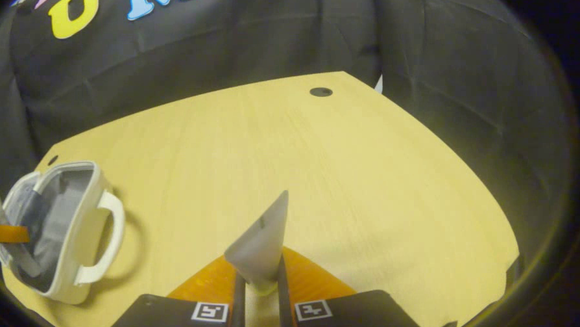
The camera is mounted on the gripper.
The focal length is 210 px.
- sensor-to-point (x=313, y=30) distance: 57 cm
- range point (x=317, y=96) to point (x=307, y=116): 10 cm
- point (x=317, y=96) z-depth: 46 cm
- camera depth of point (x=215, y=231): 22 cm
